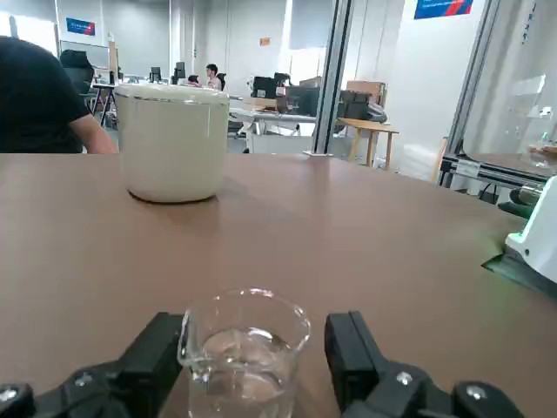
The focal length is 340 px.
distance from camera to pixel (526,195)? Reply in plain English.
Looks like 1.3ft.
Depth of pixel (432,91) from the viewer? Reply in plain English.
About 11.4ft from the camera.
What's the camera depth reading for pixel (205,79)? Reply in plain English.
Depth: 19.7ft.
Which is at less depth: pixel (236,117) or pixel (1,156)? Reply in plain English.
Pixel (1,156) is in front.
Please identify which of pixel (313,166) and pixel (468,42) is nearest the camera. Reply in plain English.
Closer: pixel (313,166)
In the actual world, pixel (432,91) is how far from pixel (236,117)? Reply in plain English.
7.3ft or so.
